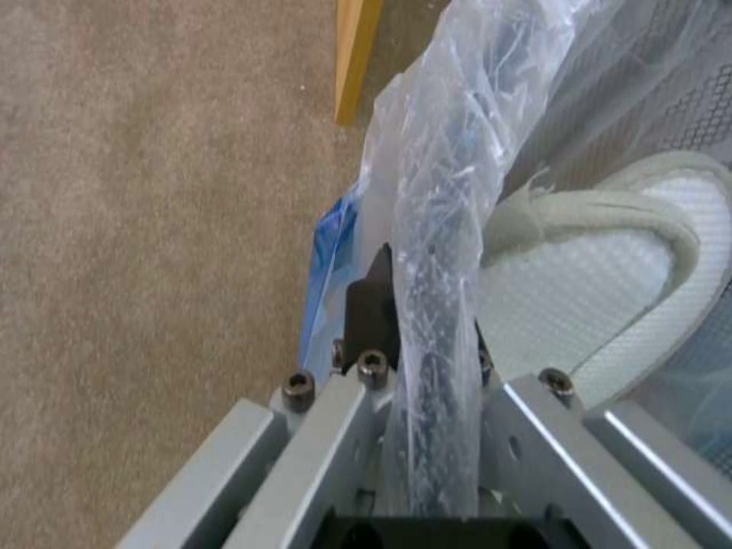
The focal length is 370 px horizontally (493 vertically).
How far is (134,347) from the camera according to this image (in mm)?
404

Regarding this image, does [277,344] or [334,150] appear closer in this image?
[277,344]

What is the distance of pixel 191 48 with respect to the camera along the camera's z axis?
566 mm

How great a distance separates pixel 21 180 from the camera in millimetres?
432

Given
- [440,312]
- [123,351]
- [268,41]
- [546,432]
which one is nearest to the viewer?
[546,432]

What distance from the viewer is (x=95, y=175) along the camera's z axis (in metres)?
0.46

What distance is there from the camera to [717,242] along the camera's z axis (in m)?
0.18

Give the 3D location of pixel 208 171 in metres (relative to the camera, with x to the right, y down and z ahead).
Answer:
(-0.210, -0.106, 0.500)

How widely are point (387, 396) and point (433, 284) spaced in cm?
2.6

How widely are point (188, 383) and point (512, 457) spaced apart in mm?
395

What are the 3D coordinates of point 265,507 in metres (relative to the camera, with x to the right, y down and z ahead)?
(-0.017, 0.030, 0.065)

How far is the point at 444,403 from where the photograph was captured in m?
0.10

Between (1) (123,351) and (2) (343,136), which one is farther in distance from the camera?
(2) (343,136)

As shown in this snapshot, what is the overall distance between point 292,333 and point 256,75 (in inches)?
12.71

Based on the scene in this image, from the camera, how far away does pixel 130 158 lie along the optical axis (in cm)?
47.7

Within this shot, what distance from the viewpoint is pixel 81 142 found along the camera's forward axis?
467mm

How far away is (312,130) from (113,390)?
36.6 centimetres

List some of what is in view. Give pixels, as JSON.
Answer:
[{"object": "slipper", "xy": [610, 252]}]
